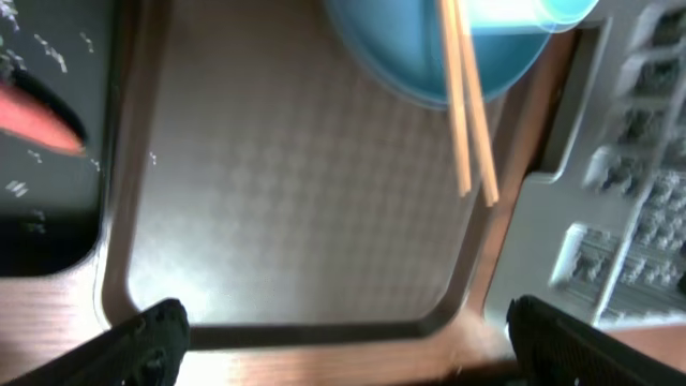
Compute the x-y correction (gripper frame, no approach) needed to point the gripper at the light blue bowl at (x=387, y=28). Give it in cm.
right 3.0 cm, up 6.9 cm
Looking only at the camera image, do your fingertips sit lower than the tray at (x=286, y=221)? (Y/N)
Y
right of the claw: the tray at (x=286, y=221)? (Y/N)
N
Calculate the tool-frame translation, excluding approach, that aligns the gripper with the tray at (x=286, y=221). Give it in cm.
left 4.2 cm, down 5.5 cm
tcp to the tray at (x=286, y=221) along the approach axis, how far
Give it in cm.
14.4 cm
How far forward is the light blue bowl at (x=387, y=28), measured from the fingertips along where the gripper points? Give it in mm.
201 mm
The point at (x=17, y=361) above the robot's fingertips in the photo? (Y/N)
N
